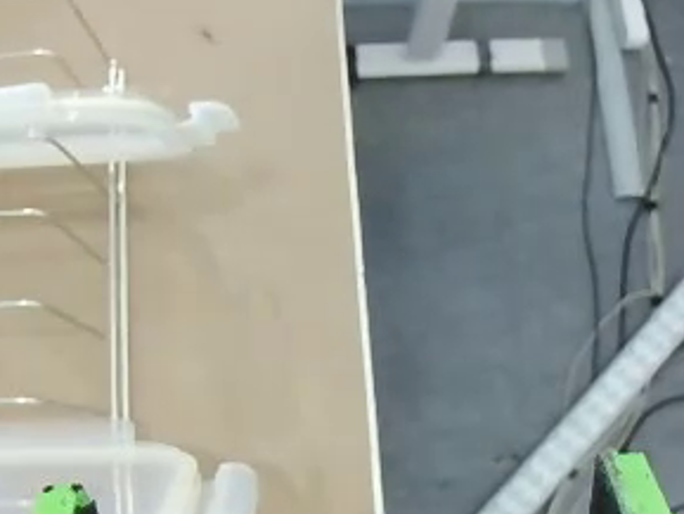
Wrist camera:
camera depth of the point at [642, 169] ... 160 centimeters
additional distance the point at [649, 188] beyond the point at [244, 439] ... 116 centimeters
distance between the point at [308, 444] and the point at [642, 169] ... 135 centimeters
direct distance the point at [244, 439]–the point at [649, 188] ... 134 centimeters
